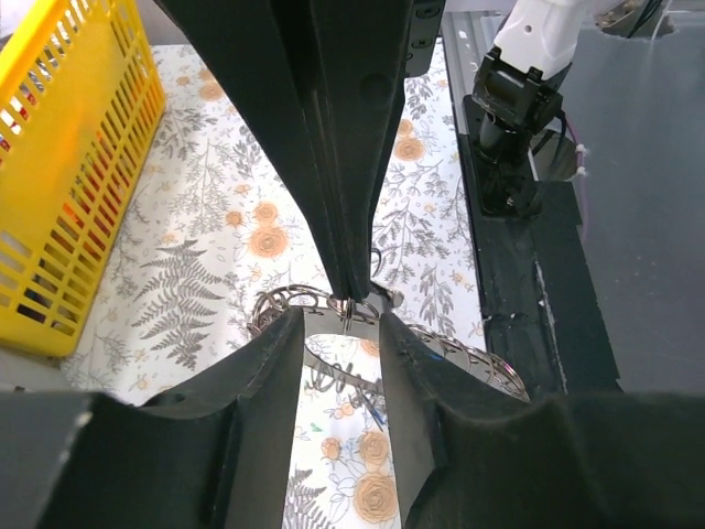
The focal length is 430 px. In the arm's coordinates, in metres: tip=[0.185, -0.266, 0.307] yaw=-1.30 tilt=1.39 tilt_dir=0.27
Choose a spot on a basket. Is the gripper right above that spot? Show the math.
Basket: at (82, 94)
Going straight down, the gripper lands at: (356, 441)
Error right in the picture: about -0.258 m
Error up in the picture: about 0.292 m
Picture right, in the arm's axes = (cos(yaw), sin(yaw)) = (cos(-1.30), sin(-1.30)) = (0.267, -0.964)
Picture up, in the arm's axes = (-sin(yaw), cos(yaw)) = (0.964, 0.267)
Move = error right * picture right + error up * picture up = -0.258 * (0.267, -0.964) + 0.292 * (0.964, 0.267) = (0.213, 0.327) m
New position = tip + move = (0.185, -0.266) + (0.213, 0.327) = (0.398, 0.061) m
Length of the move = sqrt(0.213^2 + 0.327^2) = 0.390 m
Lined up (within 0.02 m)? 0.390 >= 0.02, so no
